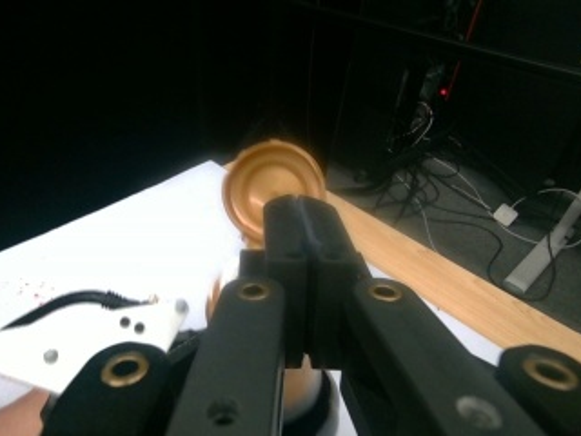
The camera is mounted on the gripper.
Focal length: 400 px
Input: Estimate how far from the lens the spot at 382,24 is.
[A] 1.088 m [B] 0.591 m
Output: [A]
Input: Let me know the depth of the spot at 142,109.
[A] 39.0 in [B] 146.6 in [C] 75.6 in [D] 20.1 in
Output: [A]
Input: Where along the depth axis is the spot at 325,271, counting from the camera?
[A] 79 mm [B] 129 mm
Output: [A]
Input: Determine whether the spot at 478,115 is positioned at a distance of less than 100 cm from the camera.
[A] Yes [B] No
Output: [B]
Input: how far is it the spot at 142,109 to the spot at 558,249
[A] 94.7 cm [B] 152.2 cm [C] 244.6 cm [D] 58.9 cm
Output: [B]
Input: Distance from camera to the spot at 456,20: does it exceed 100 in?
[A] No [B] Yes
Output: [A]
